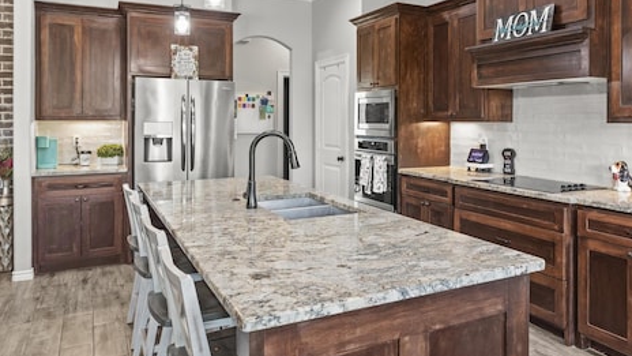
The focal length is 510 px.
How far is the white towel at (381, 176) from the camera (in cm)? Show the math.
Opposite edges: (380, 155), (379, 193)
Actual size ≈ 35.6 cm
Apparent size = sqrt((380 - 379)^2 + (193 - 155)^2) = 38 px
Depth = focal length * actual size / apparent size = 510 * 35.6 / 38 = 477.8 cm
